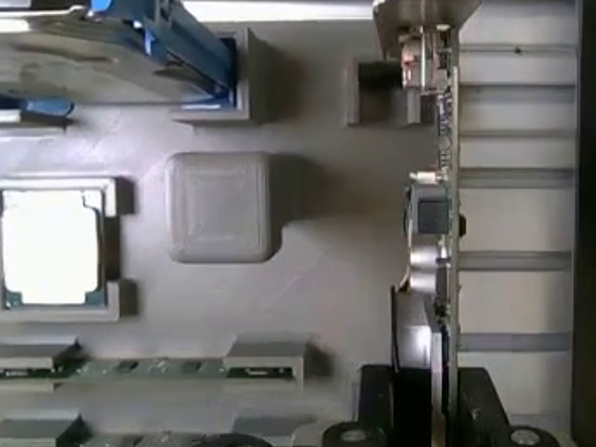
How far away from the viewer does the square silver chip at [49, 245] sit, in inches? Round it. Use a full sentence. The square silver chip at [49, 245] sits 13 in from the camera.
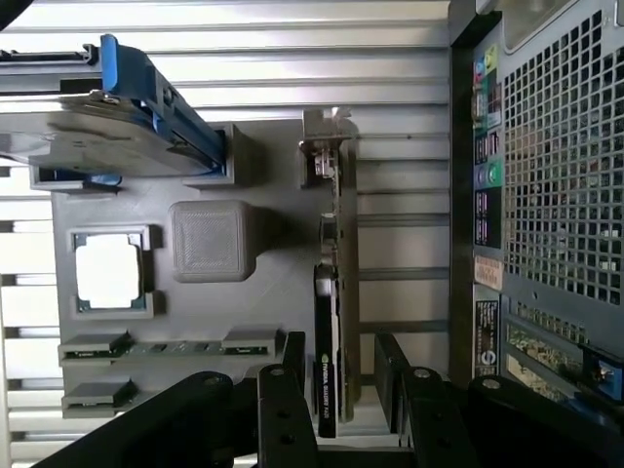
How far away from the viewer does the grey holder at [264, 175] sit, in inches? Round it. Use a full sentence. The grey holder at [264, 175] sits 11 in from the camera.
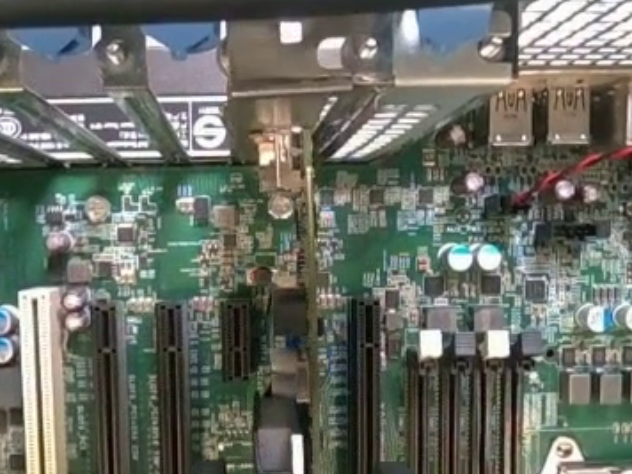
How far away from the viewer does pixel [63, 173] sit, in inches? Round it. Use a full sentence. Pixel [63, 173] sits 9 in from the camera.
